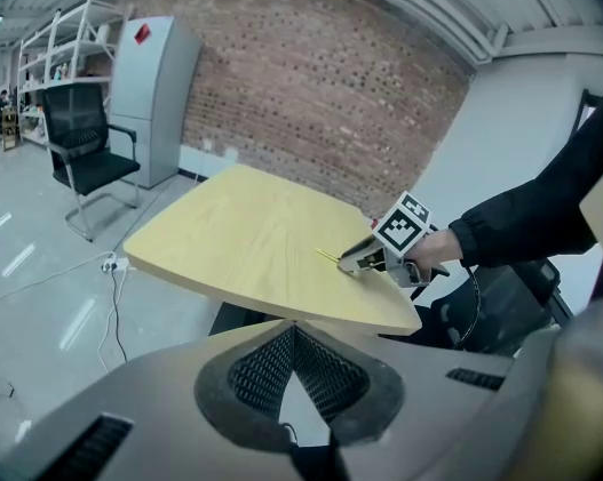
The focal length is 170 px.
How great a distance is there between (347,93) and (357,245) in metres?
1.61

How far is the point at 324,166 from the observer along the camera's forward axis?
5.438 ft

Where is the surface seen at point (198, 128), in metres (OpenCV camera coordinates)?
(-1.034, -1.144, 1.395)

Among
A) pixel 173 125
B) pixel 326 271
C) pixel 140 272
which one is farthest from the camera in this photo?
pixel 173 125

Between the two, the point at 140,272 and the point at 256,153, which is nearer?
the point at 140,272

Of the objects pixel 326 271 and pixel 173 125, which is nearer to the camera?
pixel 326 271

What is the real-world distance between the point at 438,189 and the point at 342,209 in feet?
4.53

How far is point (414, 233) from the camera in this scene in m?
0.24

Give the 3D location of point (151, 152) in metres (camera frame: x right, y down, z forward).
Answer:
(-1.247, -0.741, 1.057)

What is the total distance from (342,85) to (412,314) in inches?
69.09

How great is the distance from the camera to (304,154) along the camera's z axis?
62.57 inches

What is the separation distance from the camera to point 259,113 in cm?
135.1

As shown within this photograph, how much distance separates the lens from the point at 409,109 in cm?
126.0

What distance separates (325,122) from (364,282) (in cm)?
157.2

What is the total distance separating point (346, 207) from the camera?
0.73 meters

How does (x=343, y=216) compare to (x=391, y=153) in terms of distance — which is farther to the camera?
(x=391, y=153)

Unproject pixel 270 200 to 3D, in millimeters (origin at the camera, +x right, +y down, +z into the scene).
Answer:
(-90, -118, 493)

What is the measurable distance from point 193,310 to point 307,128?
168.0 cm

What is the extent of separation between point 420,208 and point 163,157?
1.93 meters

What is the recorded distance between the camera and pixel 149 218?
104.8cm

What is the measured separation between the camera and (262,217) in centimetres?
40.5

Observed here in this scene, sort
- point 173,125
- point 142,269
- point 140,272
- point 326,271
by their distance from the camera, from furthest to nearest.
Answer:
point 173,125 → point 140,272 → point 326,271 → point 142,269

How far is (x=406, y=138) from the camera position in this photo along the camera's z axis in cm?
143.4
